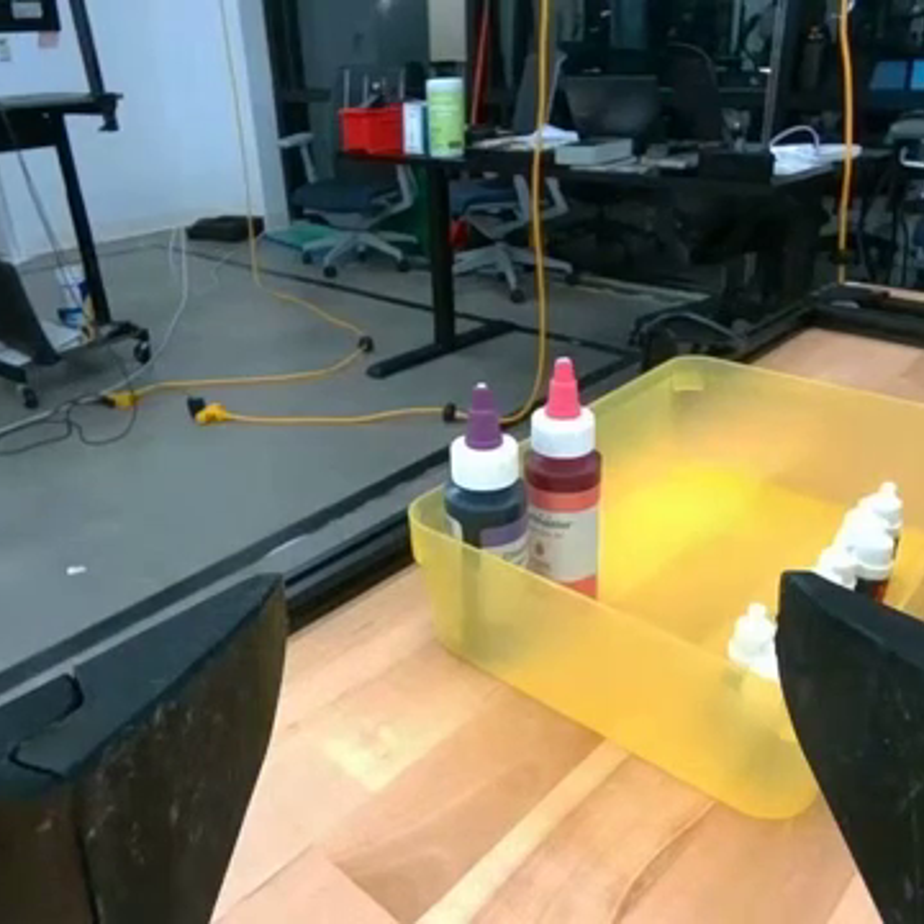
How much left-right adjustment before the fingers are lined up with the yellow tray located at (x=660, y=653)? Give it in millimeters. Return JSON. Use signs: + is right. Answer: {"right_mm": 59}
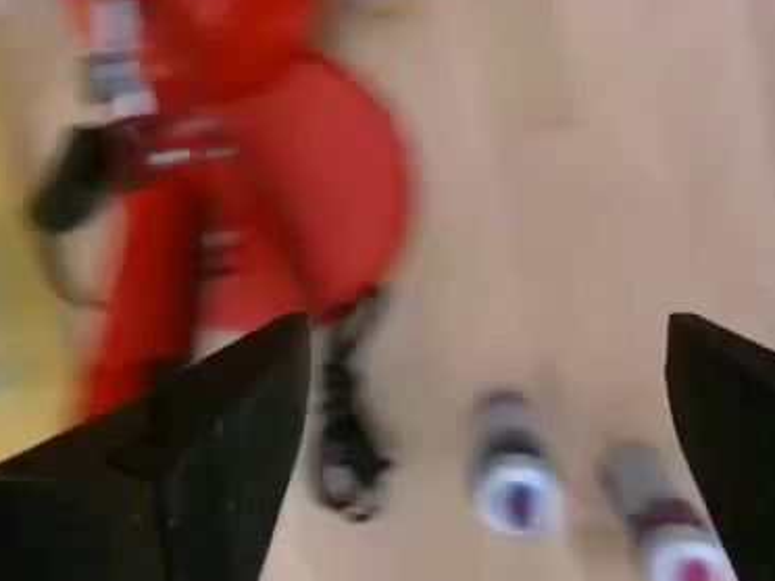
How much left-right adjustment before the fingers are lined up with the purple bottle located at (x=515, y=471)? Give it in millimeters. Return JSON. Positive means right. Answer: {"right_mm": 23}
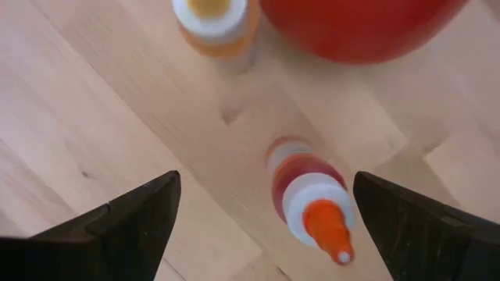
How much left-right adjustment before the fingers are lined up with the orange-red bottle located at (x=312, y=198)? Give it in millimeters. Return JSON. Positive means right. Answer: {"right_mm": 14}
